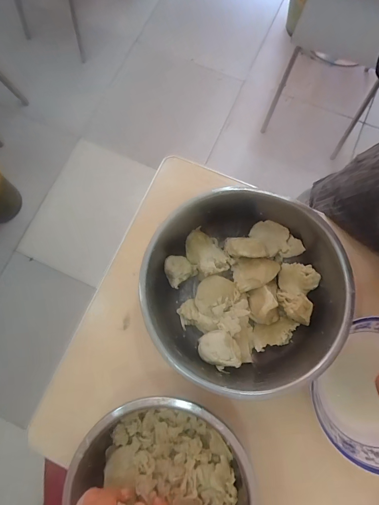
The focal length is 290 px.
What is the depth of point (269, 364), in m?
0.391
